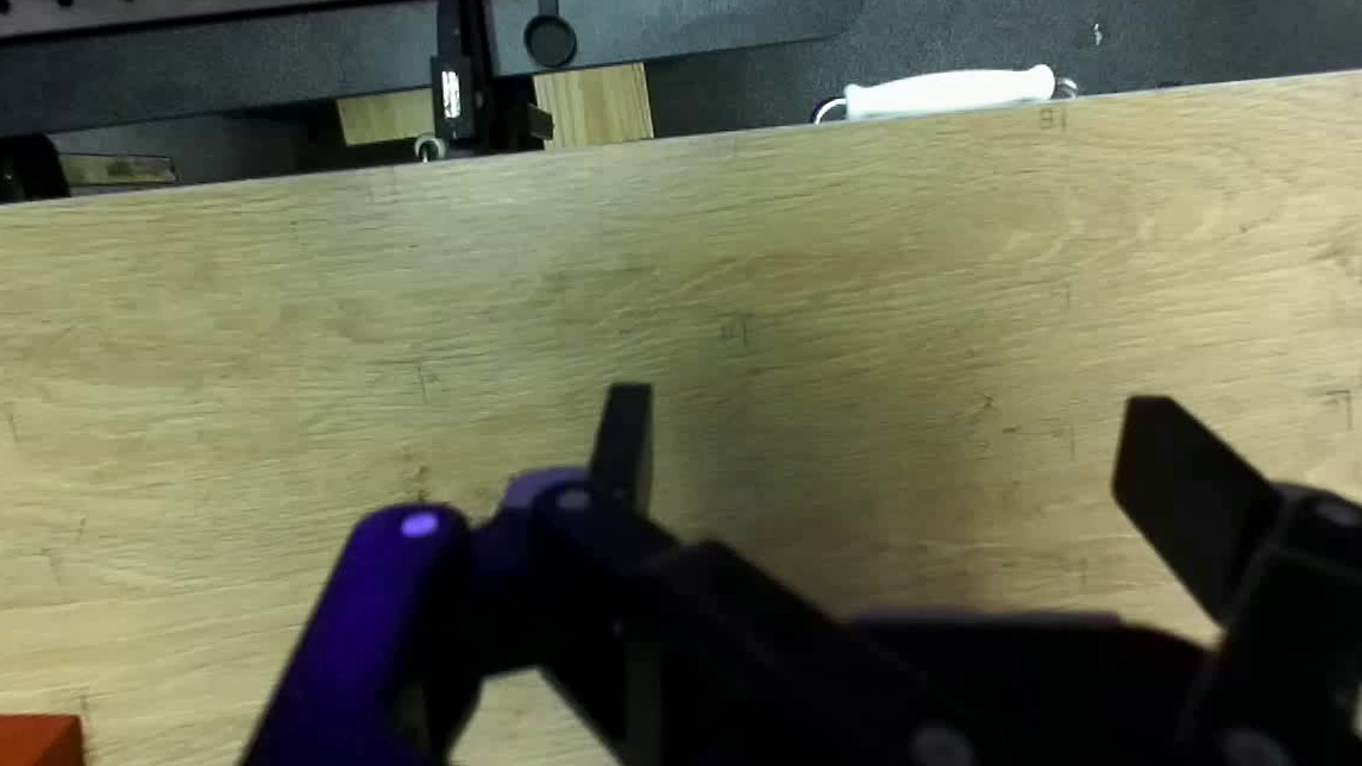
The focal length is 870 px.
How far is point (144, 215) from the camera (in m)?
0.319
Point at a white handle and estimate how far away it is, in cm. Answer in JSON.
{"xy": [960, 89], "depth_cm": 36.5}
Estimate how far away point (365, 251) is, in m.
0.329
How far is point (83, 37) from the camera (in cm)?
38.9
